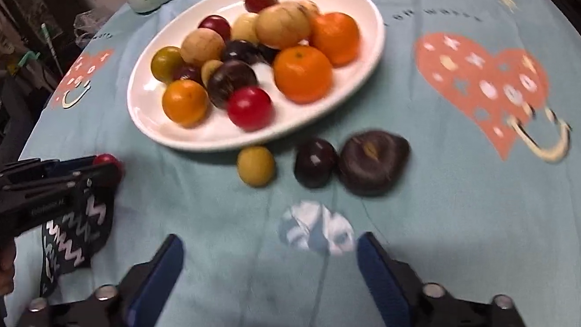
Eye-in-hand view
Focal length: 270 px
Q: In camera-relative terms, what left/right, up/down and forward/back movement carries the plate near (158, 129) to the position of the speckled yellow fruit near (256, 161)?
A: Right by 8.6 cm, down by 2.8 cm, back by 4.2 cm
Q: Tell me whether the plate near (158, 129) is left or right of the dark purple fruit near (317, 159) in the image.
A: Left
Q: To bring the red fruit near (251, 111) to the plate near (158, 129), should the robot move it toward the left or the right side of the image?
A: Left
